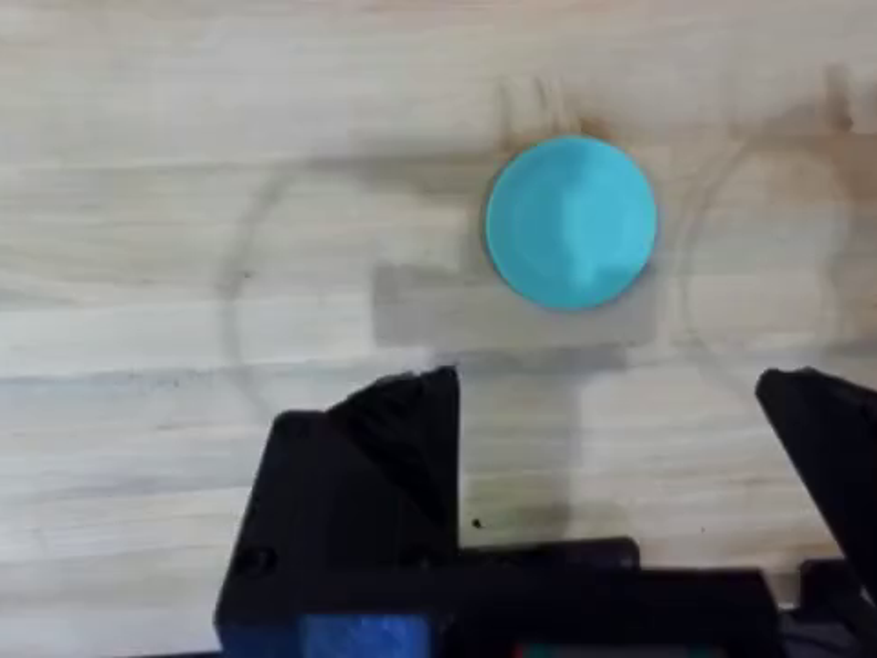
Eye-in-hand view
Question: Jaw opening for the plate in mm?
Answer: 117

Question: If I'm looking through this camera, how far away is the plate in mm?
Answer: 450

